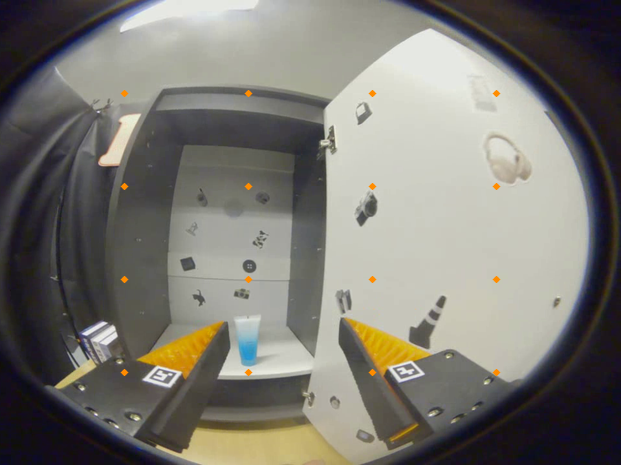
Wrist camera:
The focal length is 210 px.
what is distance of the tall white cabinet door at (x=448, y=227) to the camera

Approx. 6.1 inches.

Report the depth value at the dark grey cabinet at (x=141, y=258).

Approx. 12.2 inches.

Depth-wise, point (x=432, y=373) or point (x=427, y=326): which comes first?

Point (x=432, y=373).

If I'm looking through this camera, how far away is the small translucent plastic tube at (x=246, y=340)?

Approx. 13.2 inches.

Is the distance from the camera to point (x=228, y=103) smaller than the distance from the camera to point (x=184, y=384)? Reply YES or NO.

NO.

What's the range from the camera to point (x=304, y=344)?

Approx. 17.8 inches.

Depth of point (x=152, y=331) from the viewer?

Approx. 12.4 inches.

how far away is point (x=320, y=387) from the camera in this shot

Approx. 11.6 inches.

